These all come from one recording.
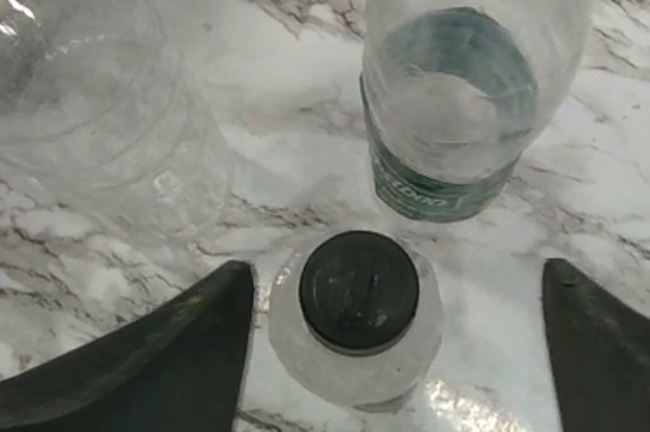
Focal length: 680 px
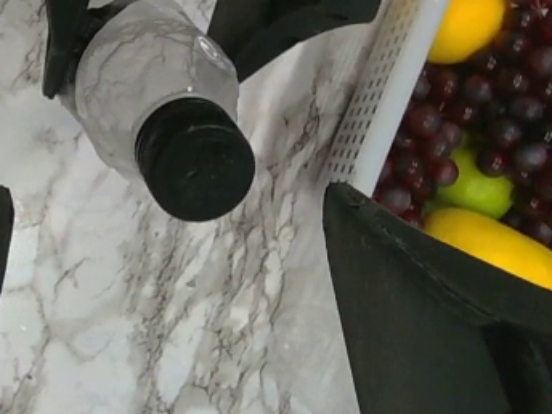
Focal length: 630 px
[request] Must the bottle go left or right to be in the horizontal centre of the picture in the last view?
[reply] right
